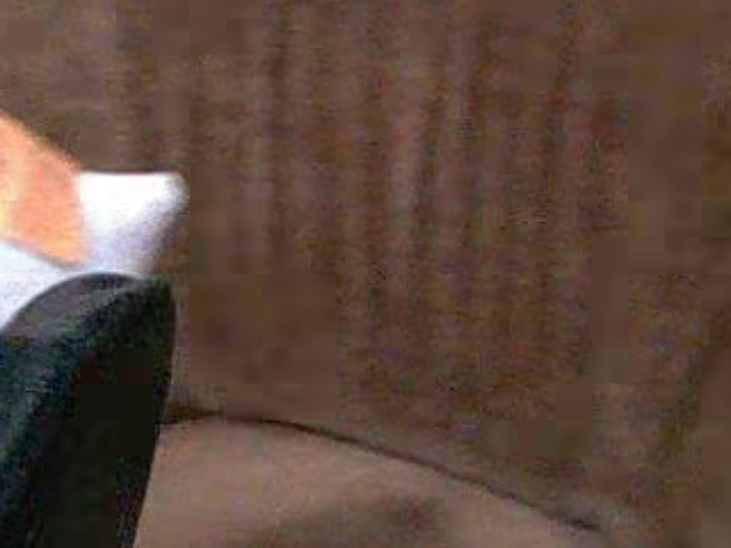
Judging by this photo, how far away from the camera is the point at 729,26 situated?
1.465 ft

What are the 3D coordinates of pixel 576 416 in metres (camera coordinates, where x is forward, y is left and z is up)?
(0.535, -0.121, -0.082)

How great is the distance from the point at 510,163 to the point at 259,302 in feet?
0.63

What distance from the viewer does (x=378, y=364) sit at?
59.3cm

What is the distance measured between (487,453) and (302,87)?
0.833 feet

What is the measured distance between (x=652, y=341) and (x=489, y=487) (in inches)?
6.77

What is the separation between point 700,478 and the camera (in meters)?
0.48

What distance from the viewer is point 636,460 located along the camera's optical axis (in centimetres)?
51.7

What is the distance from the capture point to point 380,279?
22.35 inches

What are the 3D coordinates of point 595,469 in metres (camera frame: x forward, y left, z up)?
(0.545, -0.134, -0.114)

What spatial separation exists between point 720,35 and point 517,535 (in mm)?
321

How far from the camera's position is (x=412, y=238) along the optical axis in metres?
0.55

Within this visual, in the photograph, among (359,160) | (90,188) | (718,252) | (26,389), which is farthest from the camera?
(359,160)

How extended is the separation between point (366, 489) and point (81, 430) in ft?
1.83

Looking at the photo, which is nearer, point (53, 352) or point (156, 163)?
point (53, 352)

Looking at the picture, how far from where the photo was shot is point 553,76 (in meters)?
0.49

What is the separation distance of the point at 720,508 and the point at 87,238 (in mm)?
336

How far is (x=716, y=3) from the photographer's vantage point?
45.2cm

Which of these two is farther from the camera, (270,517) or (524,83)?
(270,517)

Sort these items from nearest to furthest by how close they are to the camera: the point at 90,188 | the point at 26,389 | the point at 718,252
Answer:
the point at 26,389, the point at 90,188, the point at 718,252

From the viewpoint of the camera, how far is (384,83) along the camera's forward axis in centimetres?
53.8

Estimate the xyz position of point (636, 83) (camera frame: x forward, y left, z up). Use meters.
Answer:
(0.471, -0.139, 0.098)

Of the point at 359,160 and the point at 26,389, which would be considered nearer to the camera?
the point at 26,389
